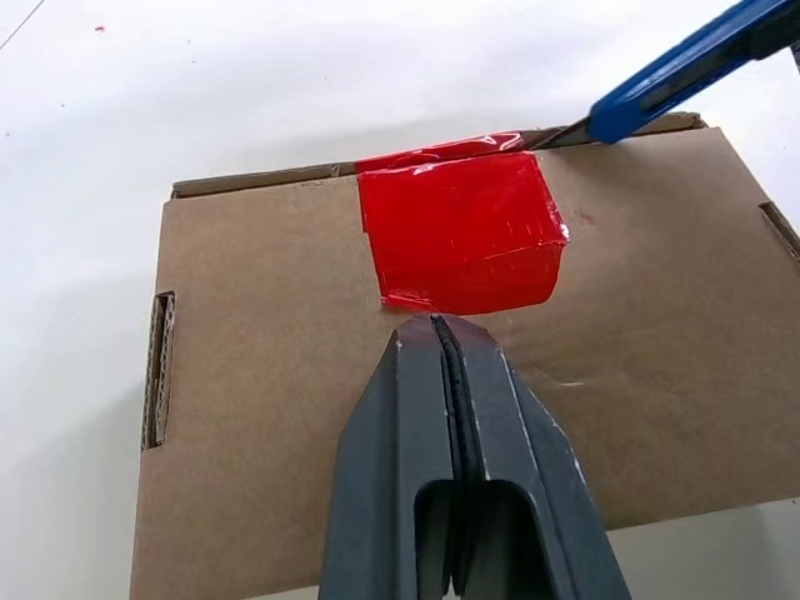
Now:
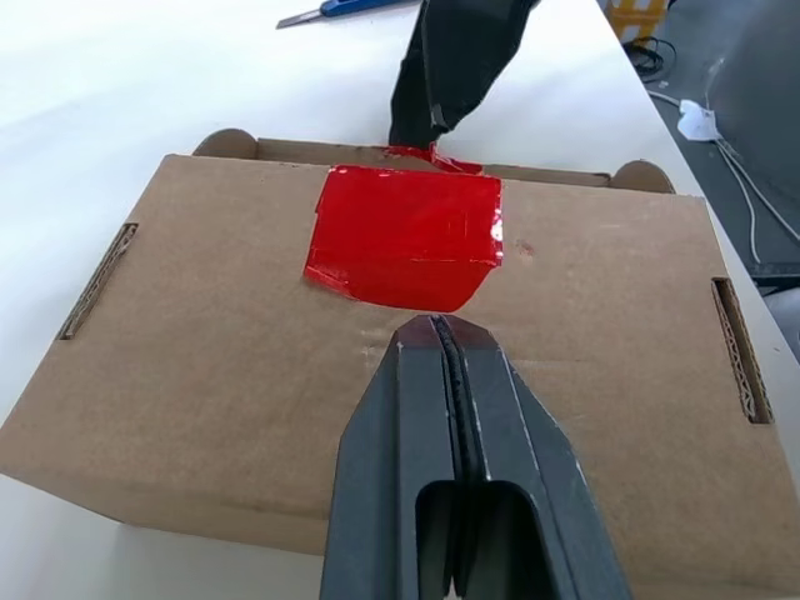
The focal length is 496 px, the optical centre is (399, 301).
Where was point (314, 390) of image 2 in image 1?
hidden
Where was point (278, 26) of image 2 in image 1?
out of view
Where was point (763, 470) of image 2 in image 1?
out of view
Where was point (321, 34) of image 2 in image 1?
out of view
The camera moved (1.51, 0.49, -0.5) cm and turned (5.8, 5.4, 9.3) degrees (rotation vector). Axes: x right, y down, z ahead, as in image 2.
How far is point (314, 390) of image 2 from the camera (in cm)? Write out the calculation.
In image 1: hidden, so can't triangulate
Depth by eye: about 10.5 cm
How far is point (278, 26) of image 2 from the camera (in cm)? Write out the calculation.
In image 1: out of view, so can't triangulate
Depth by eye: about 32.5 cm
